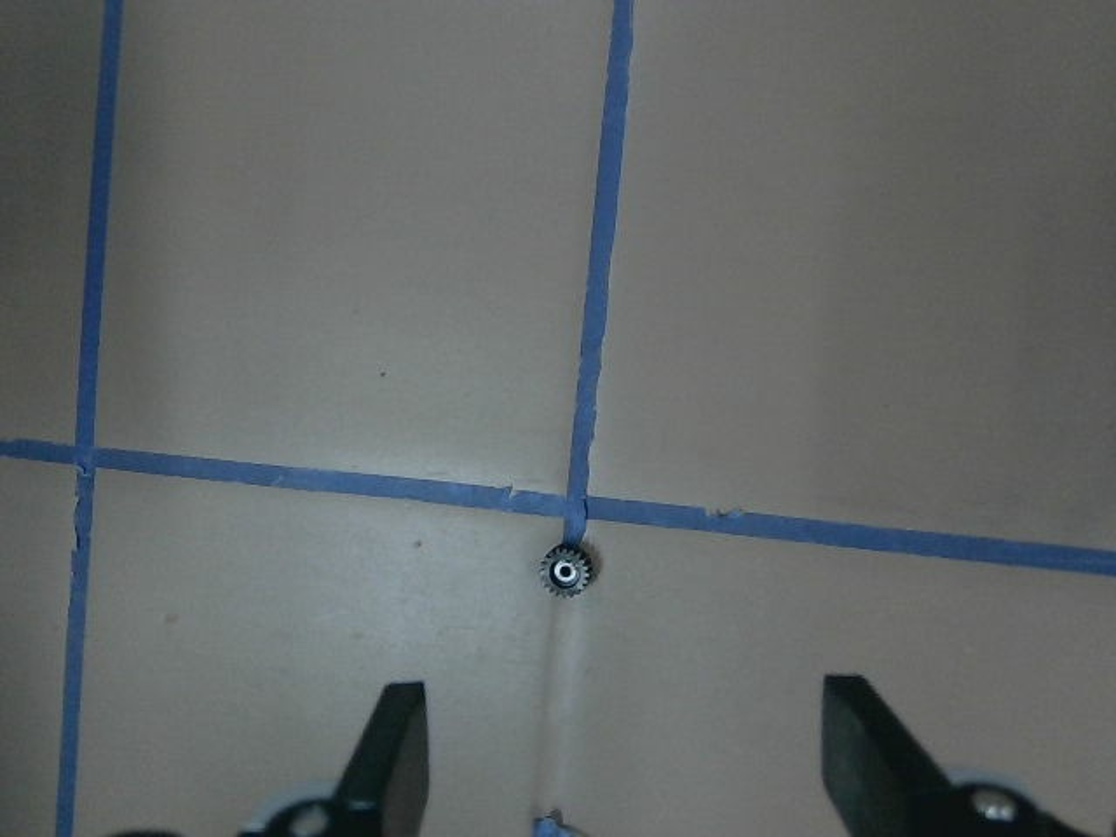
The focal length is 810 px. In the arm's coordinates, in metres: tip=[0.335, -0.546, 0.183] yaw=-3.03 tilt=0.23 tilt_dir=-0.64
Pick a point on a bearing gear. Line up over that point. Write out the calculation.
Bearing gear: at (567, 567)
Going straight down, the gripper lands at: (666, 571)
Offset right in the picture ≈ -0.041 m
Offset up in the picture ≈ 0.002 m
Picture right, in the arm's axes = (cos(yaw), sin(yaw)) = (cos(-3.03), sin(-3.03)) = (-0.994, -0.111)
Picture up, in the arm's axes = (-sin(yaw), cos(yaw)) = (0.111, -0.994)
Move = offset right × picture right + offset up × picture up = -0.041 × (-0.994, -0.111) + 0.002 × (0.111, -0.994) = (0.041, 0.003) m
Target = tip + move = (0.335, -0.546) + (0.041, 0.003) = (0.376, -0.543) m
Length of the move = √(0.041² + 0.003²) = 0.041 m
Lined up to begin with (within 0.02 m)? 0.041 ≥ 0.02, so no
